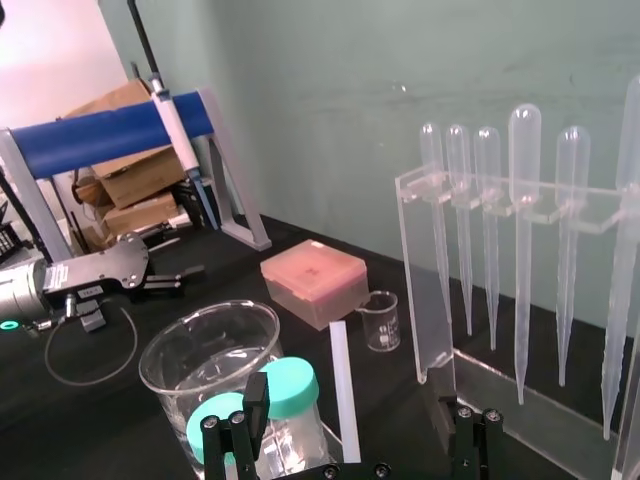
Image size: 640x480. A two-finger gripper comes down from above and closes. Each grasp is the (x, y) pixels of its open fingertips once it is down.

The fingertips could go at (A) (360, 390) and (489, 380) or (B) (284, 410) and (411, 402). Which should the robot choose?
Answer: B

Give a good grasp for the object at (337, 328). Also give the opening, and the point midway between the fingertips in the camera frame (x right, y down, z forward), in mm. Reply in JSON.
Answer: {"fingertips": [[323, 398], [370, 396]], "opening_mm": 20, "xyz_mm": [10, 65, 169]}

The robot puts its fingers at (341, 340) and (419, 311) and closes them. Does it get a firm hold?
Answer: Yes

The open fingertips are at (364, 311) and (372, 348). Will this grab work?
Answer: Yes

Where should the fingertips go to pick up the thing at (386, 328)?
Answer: [[352, 329], [410, 320]]

